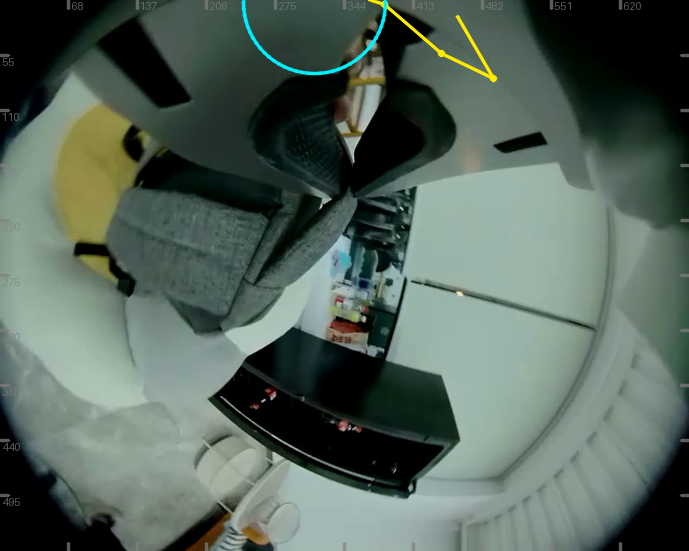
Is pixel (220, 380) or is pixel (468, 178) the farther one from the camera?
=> pixel (468, 178)
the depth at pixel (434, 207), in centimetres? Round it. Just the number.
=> 81
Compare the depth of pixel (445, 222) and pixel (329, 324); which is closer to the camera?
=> pixel (445, 222)
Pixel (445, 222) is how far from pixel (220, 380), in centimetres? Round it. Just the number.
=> 115
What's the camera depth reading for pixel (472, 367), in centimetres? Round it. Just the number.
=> 78
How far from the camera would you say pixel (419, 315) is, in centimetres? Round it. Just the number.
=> 88
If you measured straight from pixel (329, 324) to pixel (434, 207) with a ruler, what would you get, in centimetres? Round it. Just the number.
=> 94
